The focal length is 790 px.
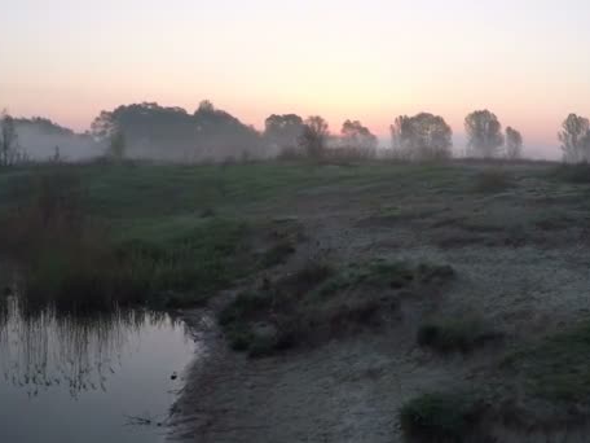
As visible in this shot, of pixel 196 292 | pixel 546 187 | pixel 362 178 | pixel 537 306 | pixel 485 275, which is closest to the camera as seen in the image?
pixel 537 306

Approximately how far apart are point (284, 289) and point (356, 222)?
6.14m

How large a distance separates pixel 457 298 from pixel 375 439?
4466mm

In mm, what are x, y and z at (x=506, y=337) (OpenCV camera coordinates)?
(2634, 1442, 9794)

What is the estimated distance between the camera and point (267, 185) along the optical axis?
33.9 m

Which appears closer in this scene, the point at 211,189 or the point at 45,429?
the point at 45,429

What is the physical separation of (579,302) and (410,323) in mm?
2361

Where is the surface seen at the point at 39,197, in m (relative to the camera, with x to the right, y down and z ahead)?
(-5.56, -0.52, 17.42)

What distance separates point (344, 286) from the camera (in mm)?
13582

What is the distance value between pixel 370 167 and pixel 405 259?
2283 cm

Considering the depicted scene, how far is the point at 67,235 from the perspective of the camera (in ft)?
51.5

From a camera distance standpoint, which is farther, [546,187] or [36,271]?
[546,187]

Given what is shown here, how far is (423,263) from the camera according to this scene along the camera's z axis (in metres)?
13.8

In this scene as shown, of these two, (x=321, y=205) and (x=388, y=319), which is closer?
(x=388, y=319)

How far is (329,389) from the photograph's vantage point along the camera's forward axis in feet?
32.7

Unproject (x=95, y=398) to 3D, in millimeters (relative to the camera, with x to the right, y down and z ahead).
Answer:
(-2624, 2321, 10496)

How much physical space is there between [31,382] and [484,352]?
20.2 ft

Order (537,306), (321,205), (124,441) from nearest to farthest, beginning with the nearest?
1. (124,441)
2. (537,306)
3. (321,205)

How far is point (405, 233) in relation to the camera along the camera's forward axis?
58.7ft

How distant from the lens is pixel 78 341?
12.8 m

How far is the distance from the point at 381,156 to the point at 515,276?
33808 mm

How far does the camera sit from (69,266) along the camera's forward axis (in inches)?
576

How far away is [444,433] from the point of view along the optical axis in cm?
762
